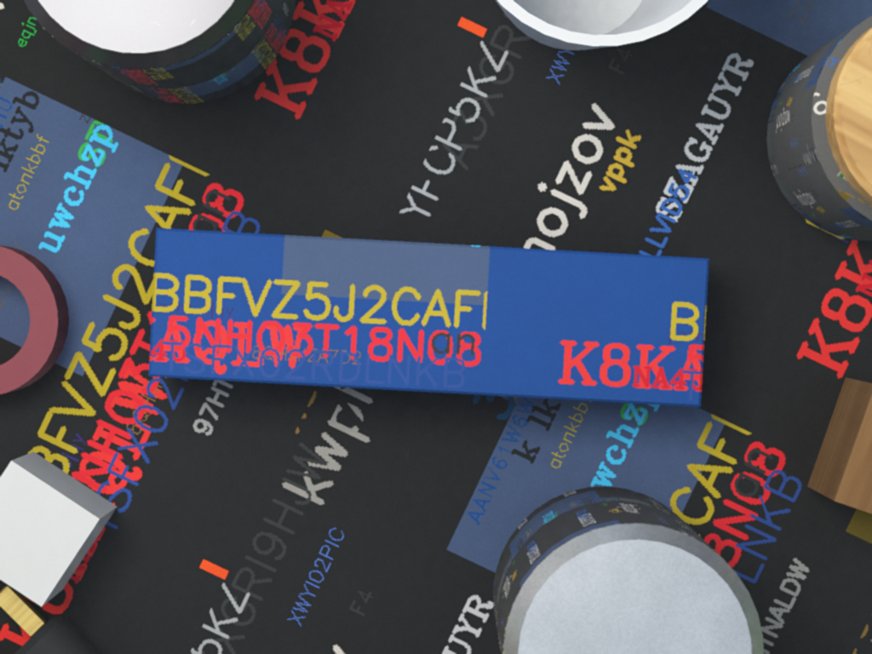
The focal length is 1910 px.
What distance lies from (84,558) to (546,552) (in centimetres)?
18.1

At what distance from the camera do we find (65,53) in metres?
0.65

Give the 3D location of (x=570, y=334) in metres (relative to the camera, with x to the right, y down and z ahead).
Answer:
(0.043, 0.002, 0.608)

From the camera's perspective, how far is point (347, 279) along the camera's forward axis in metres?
0.61

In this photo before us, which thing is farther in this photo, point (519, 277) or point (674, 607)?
point (519, 277)

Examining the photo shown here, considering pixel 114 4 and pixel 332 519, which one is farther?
pixel 332 519

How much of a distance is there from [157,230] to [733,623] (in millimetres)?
218

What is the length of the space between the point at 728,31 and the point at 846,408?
5.22 inches

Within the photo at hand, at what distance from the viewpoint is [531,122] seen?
2.120 ft

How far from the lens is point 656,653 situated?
1.770 feet

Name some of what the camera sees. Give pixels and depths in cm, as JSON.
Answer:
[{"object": "cube", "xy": [45, 526], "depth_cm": 61.5}]

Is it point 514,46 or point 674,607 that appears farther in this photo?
point 514,46

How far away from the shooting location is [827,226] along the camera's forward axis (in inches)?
24.71

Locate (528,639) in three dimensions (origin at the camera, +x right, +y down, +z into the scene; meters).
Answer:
(0.026, 0.088, 0.539)

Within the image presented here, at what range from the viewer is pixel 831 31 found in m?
0.65

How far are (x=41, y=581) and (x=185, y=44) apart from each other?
0.617ft

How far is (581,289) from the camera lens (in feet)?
2.00

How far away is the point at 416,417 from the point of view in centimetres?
64.8
